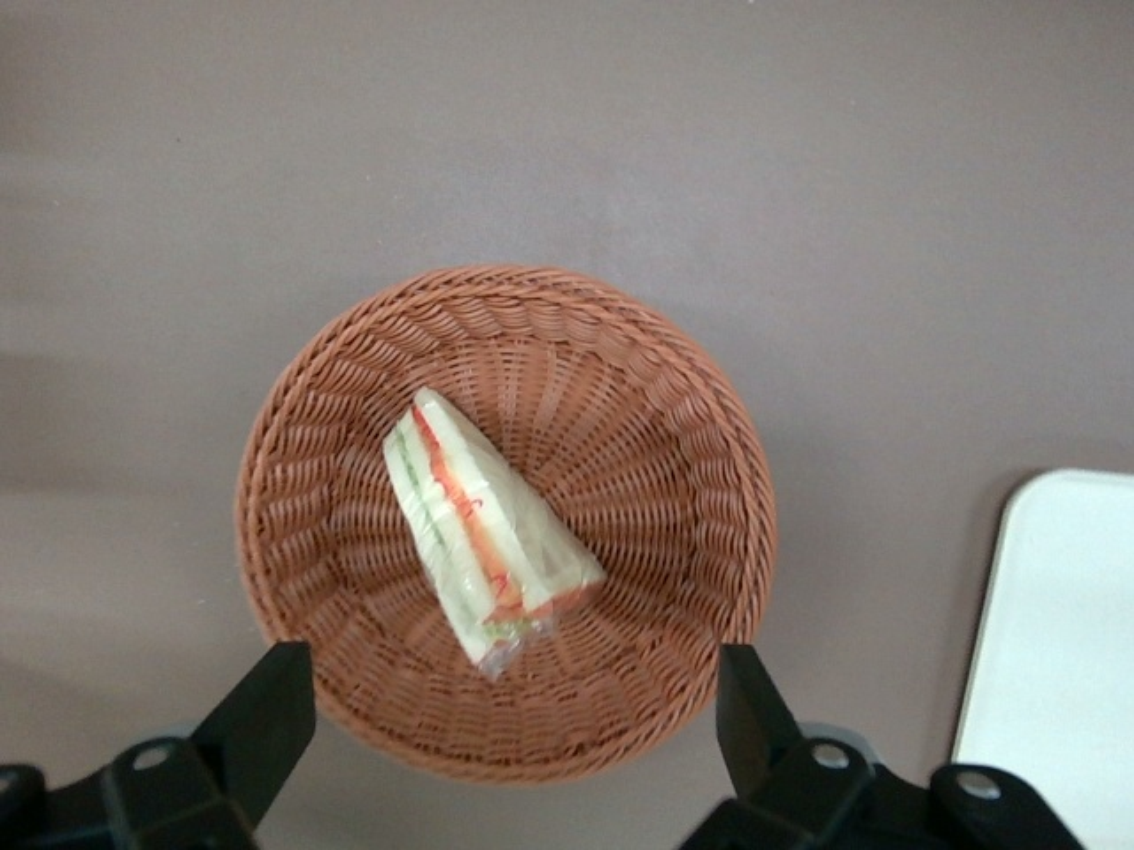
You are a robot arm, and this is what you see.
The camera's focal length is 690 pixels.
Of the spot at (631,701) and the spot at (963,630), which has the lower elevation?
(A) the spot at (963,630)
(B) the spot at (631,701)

(A)

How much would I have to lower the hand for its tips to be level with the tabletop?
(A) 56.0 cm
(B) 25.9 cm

(B)

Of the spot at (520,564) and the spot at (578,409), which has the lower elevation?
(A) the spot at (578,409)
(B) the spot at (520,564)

(A)

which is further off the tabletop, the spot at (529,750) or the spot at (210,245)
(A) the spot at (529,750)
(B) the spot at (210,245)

(A)

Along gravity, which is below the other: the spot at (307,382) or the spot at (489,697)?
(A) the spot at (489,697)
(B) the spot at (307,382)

(A)

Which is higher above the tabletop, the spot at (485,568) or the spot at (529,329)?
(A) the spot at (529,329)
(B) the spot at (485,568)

(B)

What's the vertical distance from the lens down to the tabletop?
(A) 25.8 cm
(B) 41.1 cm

(B)

